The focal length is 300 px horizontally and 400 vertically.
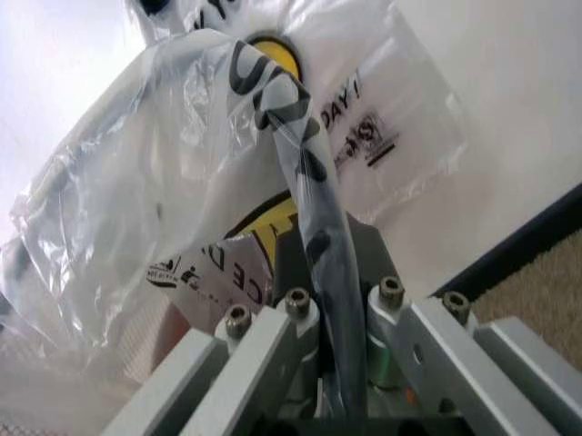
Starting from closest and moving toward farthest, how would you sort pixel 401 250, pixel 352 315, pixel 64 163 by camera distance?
pixel 352 315, pixel 64 163, pixel 401 250

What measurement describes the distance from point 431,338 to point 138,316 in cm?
15.9

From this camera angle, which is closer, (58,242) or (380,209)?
(58,242)

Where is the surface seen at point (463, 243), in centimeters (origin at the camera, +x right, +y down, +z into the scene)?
(25.3, 2.7, 42.5)

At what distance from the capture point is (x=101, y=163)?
151 mm

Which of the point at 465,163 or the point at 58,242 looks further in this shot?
the point at 465,163

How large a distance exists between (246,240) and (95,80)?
0.351 meters

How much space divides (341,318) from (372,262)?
0.024 m

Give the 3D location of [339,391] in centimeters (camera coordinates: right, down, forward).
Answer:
(1.6, 4.1, 9.3)

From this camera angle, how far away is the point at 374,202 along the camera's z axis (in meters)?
0.372

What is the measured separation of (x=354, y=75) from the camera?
31.7 centimetres

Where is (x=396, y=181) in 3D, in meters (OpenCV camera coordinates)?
(0.130, -0.034, 0.357)

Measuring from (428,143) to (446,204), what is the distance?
103 mm

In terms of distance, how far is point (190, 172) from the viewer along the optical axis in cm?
13.5

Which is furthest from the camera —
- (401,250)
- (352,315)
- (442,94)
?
(401,250)

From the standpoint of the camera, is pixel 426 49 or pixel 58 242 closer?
pixel 58 242

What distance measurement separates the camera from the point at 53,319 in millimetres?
165

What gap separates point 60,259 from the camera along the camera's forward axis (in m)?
0.161

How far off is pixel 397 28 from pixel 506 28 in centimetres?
12.5

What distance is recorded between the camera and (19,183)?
1.469ft

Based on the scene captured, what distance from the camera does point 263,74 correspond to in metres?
0.107

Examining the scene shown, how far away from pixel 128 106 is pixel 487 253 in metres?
0.463

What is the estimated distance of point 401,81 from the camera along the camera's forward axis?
12.32 inches
